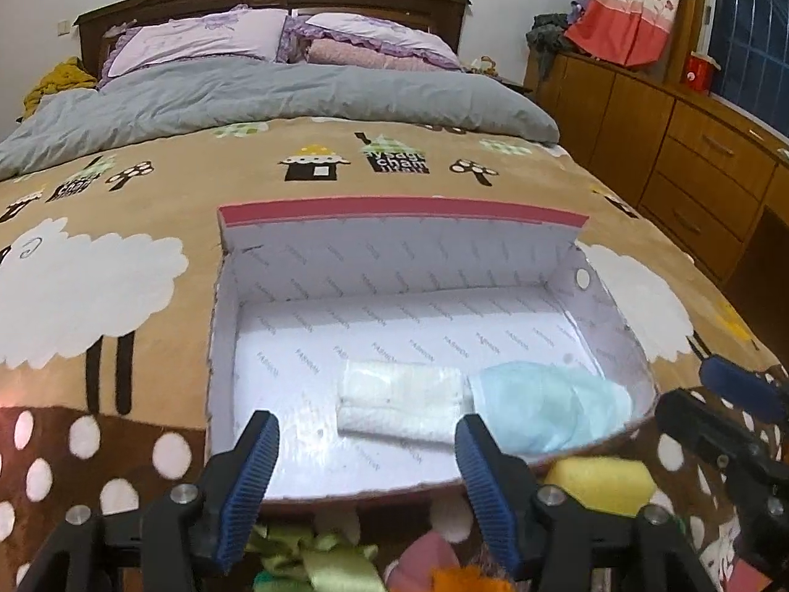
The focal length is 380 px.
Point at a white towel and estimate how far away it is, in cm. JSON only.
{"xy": [395, 401], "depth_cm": 21.8}
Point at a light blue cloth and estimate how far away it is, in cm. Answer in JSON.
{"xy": [535, 409], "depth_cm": 21.1}
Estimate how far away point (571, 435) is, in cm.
20.4
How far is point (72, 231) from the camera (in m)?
0.384
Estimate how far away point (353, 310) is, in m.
0.285
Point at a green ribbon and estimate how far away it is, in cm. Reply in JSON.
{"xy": [340, 571], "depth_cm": 12.2}
